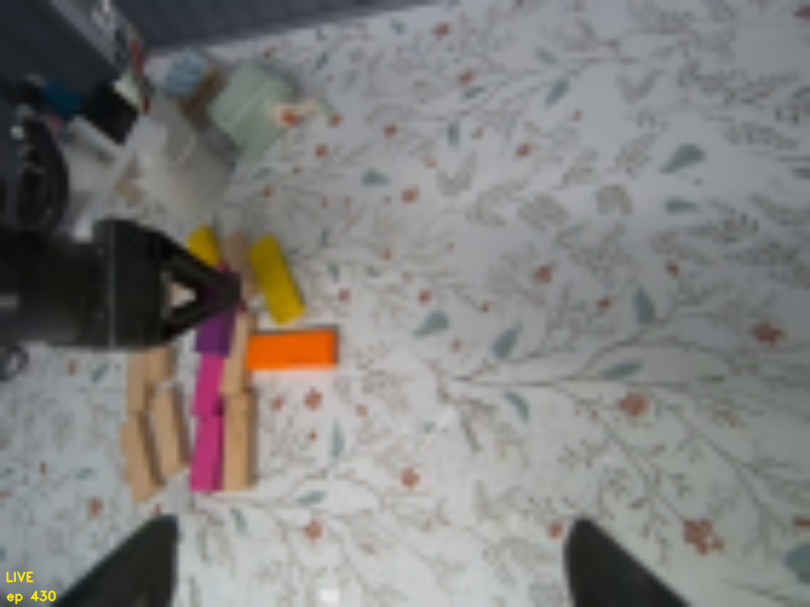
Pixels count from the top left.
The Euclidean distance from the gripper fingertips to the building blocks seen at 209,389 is 12.9 inches.
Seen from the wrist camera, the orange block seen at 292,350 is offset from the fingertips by 3.0 inches to the left.
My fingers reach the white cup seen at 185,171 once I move 8.1 inches to the left, 0.8 inches up and 15.1 inches forward.
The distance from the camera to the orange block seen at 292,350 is 14.3 inches.
